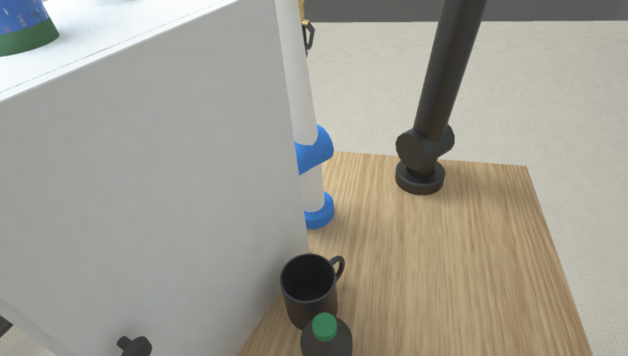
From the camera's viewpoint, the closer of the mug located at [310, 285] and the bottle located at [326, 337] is the bottle.
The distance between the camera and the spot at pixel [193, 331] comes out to 422 millimeters.
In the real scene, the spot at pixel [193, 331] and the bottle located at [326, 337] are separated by 163 millimeters, point to point.
